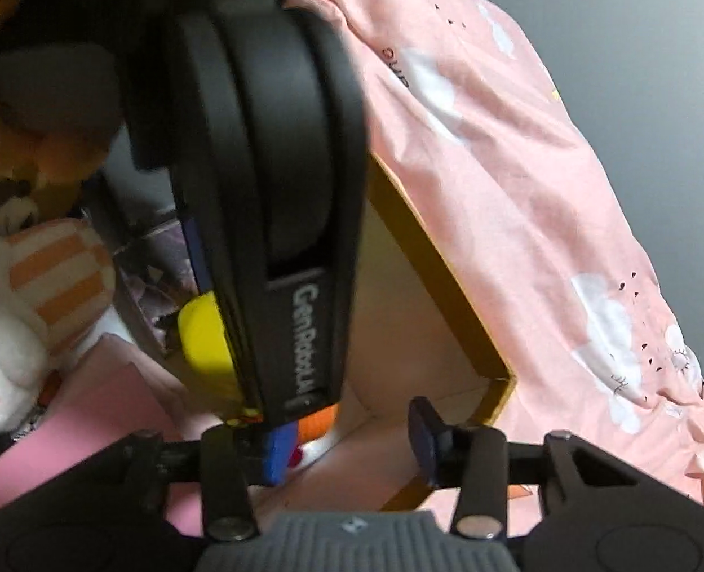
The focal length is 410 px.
point (116,193) camera depth	18.4 centimeters
point (310,241) depth value	6.4 centimeters
camera depth of point (67,186)	16.2 centimeters
point (615,221) camera distance	47.1 centimeters
camera distance difference point (563,122) vs point (148,272)	29.5 centimeters
Euclidean distance point (618,363) to point (563,122)	32.6 centimeters
